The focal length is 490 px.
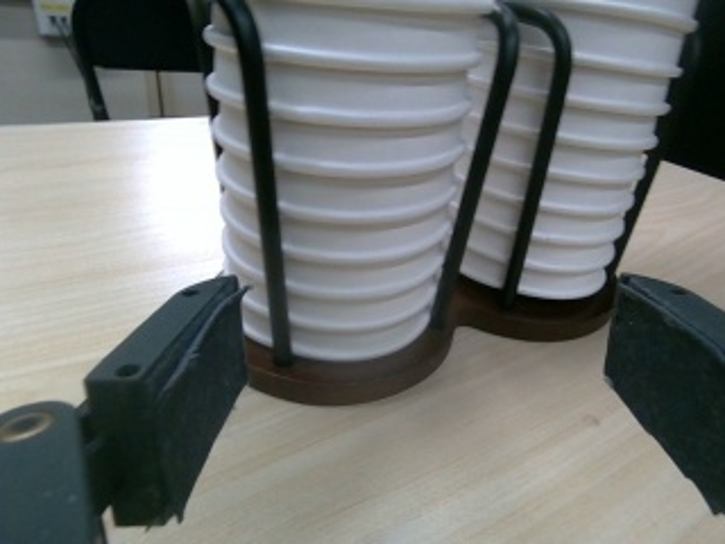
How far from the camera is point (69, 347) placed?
7.56 inches

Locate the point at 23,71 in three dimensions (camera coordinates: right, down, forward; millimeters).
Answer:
(-866, -514, 1279)

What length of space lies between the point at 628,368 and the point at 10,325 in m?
0.22

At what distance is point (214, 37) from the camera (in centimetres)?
14.1

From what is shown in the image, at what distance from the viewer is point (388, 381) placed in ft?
0.59

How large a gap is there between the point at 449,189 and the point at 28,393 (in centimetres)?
16.1

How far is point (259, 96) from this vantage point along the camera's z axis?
0.13 m

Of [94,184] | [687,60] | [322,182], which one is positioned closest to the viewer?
[322,182]

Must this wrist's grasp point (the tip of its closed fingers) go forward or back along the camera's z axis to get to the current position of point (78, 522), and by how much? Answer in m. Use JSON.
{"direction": "back", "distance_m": 0.065}

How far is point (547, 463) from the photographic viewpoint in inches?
6.37

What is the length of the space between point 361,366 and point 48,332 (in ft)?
0.41

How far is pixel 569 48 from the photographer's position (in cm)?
16.4

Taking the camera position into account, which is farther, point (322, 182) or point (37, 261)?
point (37, 261)

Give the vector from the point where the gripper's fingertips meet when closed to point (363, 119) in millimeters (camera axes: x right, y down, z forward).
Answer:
(-13, -49, 20)

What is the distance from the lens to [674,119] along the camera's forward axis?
210 mm

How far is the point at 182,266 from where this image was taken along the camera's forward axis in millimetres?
248

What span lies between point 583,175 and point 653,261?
0.489 ft

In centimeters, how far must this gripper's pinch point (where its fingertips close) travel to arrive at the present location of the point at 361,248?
4.8

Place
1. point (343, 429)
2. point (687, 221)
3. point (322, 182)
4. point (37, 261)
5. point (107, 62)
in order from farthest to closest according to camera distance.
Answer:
point (107, 62) > point (687, 221) > point (37, 261) > point (343, 429) > point (322, 182)

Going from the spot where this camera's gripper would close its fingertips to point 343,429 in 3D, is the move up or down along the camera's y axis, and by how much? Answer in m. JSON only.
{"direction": "down", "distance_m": 0.046}

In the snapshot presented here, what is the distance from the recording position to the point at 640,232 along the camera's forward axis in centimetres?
33.5

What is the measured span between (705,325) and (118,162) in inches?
14.85

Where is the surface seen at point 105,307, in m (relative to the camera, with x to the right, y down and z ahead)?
(-0.111, 0.015, 0.215)

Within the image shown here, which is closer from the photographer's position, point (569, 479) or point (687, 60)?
point (569, 479)

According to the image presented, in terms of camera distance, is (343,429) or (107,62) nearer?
(343,429)

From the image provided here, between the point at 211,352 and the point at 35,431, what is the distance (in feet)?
0.09

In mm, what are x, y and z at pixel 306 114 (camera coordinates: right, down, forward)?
(-15, -42, 132)
